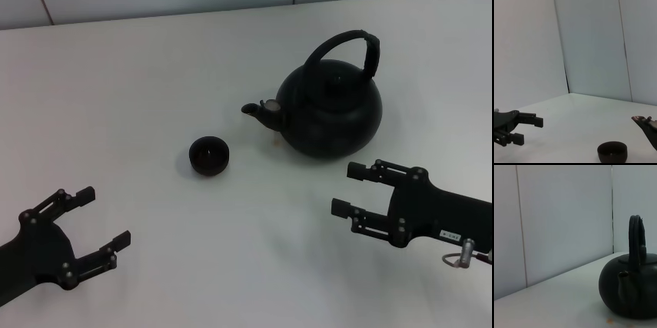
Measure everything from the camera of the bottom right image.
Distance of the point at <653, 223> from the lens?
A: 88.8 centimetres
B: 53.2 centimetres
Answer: A: 88.8 centimetres
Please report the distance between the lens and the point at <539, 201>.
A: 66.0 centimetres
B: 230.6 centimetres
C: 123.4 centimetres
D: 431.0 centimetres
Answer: A: 66.0 centimetres
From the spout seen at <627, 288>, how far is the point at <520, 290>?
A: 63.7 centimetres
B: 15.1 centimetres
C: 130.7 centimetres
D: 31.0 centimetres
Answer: D: 31.0 centimetres
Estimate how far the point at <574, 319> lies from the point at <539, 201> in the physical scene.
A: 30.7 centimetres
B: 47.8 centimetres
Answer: A: 30.7 centimetres
